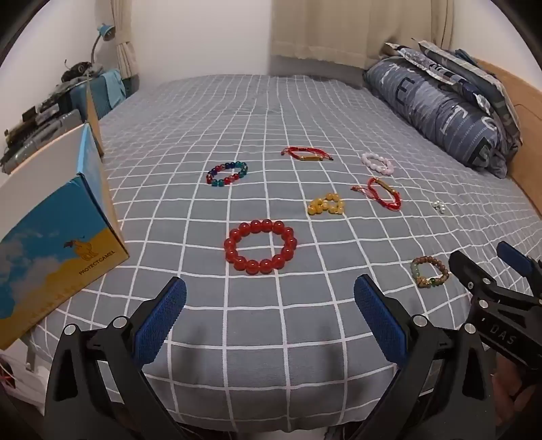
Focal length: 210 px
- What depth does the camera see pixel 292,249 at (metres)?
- 0.219 metres
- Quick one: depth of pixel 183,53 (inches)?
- 33.3 inches
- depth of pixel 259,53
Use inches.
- 35.5 inches
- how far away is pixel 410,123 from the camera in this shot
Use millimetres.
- 740 millimetres
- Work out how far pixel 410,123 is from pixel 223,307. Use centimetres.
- 106.4 centimetres
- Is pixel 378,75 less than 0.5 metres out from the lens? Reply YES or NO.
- NO
